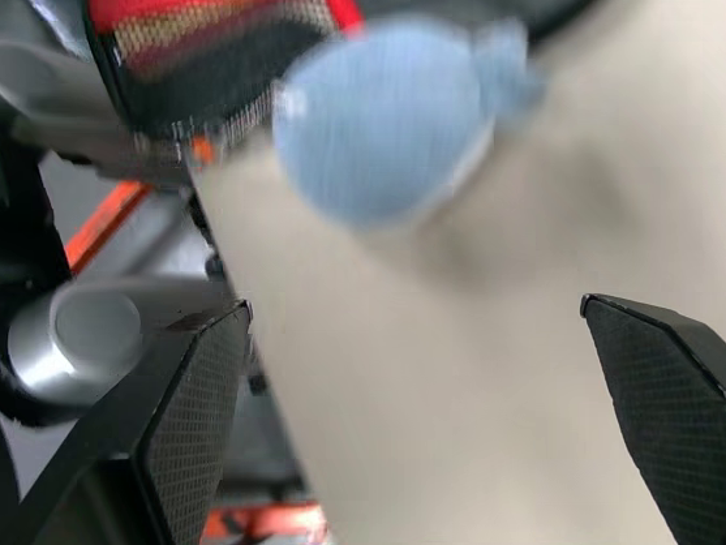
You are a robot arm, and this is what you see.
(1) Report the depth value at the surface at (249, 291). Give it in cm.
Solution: ~23.3 cm
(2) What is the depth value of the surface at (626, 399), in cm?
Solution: ~9.1 cm
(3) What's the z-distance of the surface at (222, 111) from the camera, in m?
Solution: ~0.231 m
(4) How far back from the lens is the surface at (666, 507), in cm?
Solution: ~7.9 cm
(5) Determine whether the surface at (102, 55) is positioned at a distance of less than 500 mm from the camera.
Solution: yes
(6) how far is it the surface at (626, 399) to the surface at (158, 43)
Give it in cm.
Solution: ~24.6 cm
